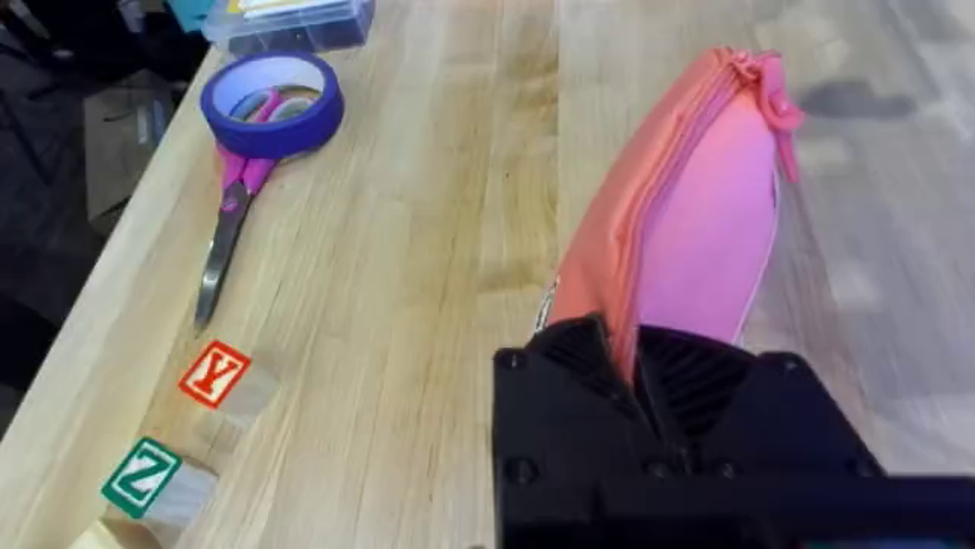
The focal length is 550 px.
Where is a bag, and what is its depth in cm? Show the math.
Location: (664, 260)
Edge pixels: (610, 171), (769, 251)
Size in pixels = √((769 − 610)² + (251 − 171)²) = 178 px
Real size ≈ 7.6 cm
Depth = focal length × real size / size in pixels = 550 × 7.6 / 178 = 23.5 cm
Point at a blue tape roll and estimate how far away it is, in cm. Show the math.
Location: (271, 139)
Edge pixels: (209, 124), (337, 84)
Size in pixels = √((337 − 209)² + (124 − 84)²) = 134 px
Real size ≈ 9.2 cm
Depth = focal length × real size / size in pixels = 550 × 9.2 / 134 = 37.8 cm
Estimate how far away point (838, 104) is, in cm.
34.4
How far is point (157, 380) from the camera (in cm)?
32.3
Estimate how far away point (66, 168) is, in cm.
192.2
